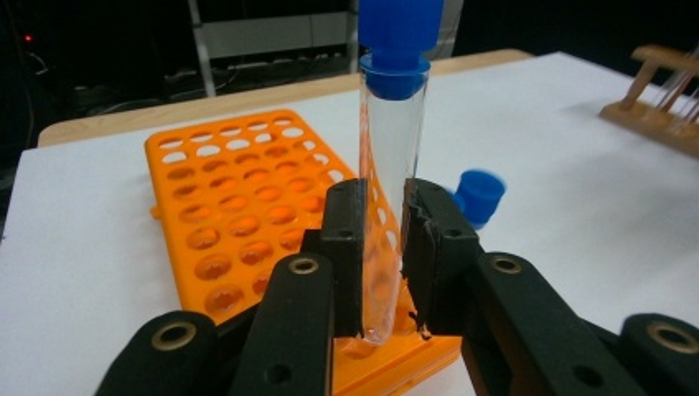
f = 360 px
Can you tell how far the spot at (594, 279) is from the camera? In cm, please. I'd say 25.1 cm.
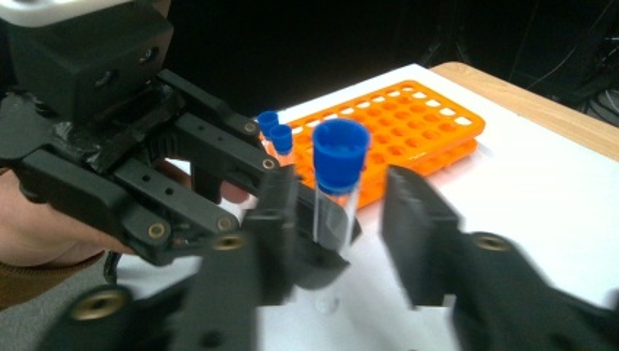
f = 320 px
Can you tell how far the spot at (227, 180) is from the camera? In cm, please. I'd say 15.2 cm.
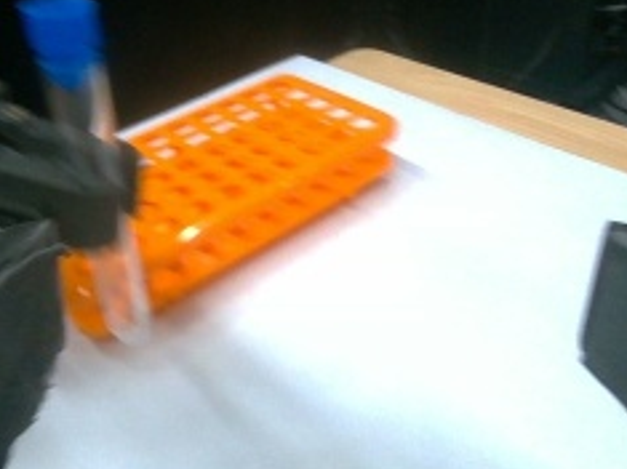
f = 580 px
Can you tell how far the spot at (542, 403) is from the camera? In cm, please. I'd say 27.6 cm.
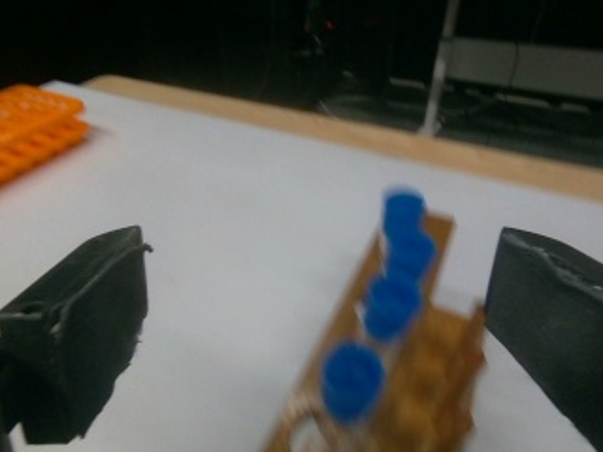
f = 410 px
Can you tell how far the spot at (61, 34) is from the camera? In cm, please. I'd say 125.9 cm.
